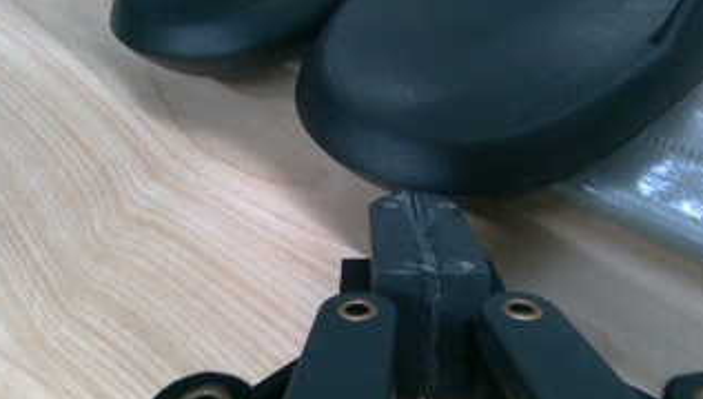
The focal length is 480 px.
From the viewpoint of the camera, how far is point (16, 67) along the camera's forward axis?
21.9cm

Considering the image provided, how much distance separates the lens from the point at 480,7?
4.95 inches

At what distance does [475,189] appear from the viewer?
0.110 m

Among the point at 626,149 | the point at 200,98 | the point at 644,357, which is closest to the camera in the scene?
the point at 644,357

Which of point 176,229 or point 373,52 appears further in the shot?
point 176,229

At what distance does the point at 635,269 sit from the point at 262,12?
0.125 metres

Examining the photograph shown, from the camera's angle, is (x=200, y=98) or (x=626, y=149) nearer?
(x=626, y=149)

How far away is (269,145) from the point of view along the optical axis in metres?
0.166

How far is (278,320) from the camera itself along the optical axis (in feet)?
0.431

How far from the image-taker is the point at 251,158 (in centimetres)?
16.4

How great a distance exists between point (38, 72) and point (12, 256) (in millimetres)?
94

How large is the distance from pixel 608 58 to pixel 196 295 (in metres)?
0.124

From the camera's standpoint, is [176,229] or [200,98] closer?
[176,229]

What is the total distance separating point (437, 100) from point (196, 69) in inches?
3.25

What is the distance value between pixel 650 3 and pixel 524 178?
0.176ft

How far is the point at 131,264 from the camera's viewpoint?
0.494 feet

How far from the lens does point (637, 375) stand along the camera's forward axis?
0.106 meters

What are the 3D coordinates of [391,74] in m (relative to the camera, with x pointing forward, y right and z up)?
(0.118, 0.010, 0.031)

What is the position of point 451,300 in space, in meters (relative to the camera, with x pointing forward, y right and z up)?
(0.075, 0.016, -0.016)

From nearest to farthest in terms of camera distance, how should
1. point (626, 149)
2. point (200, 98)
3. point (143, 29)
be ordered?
point (626, 149), point (143, 29), point (200, 98)

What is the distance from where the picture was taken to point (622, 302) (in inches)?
4.53

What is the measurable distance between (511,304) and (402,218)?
0.026m

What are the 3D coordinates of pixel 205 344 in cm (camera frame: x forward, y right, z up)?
(13.2, -4.0, -4.0)
